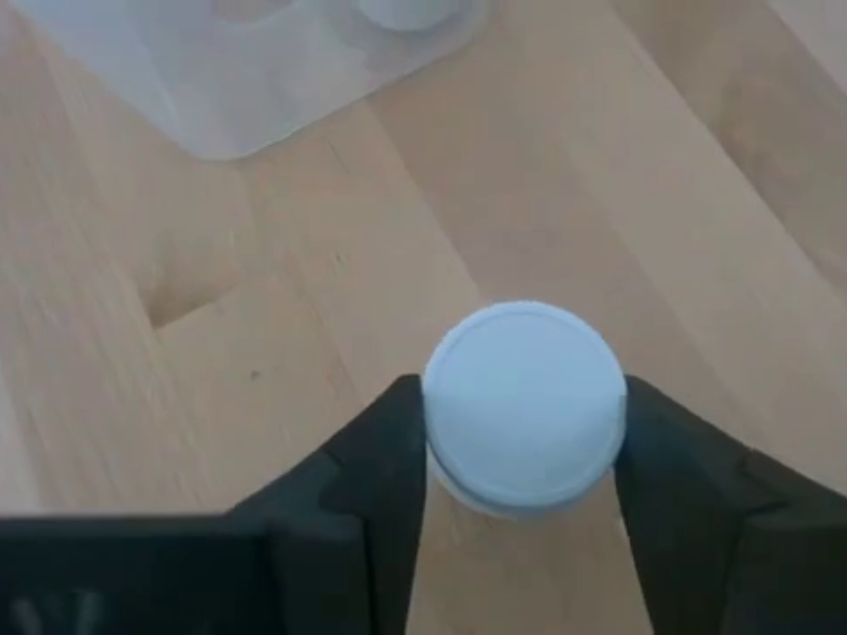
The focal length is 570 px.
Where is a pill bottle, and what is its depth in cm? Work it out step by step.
Location: (524, 410)
Opposite edges: (517, 300), (534, 513)
Span in pixels = sqrt((534 - 517)^2 + (513 - 300)^2) = 214 px
True span ≈ 3.6 cm
Depth = focal length * true span / span in pixels = 570 * 3.6 / 214 = 9.6 cm
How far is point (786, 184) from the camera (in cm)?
18.0
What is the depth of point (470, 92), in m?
0.196
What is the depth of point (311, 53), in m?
0.204
